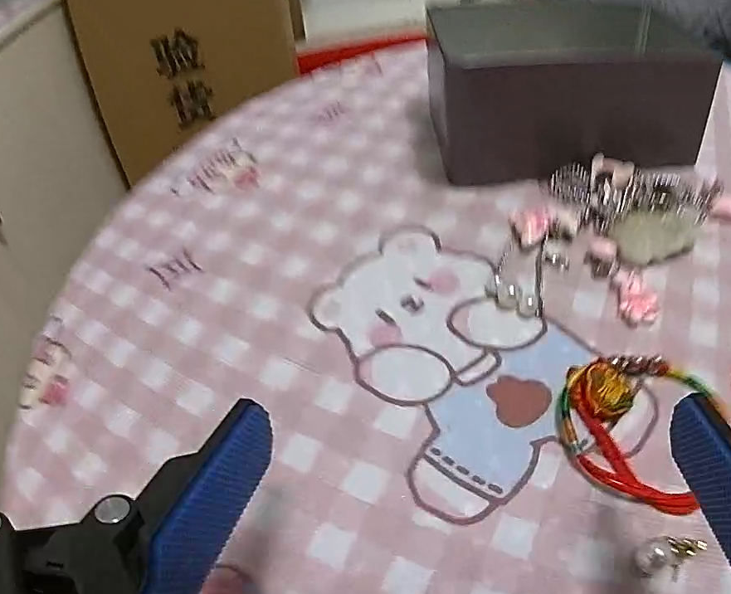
How far from the camera would you say point x=128, y=396 is?
189 millimeters
distance from camera to point x=316, y=574?
136 millimeters
How far is point x=609, y=15 from where the picture was taken?
253 millimeters
From where the camera sits, does point x=294, y=577 lie nearer than point x=173, y=351?
yep
Which of these is closer to the viewer: point x=73, y=318 or point x=182, y=26?
point x=73, y=318
Point x=294, y=577 and point x=316, y=574: distance?
7 millimeters
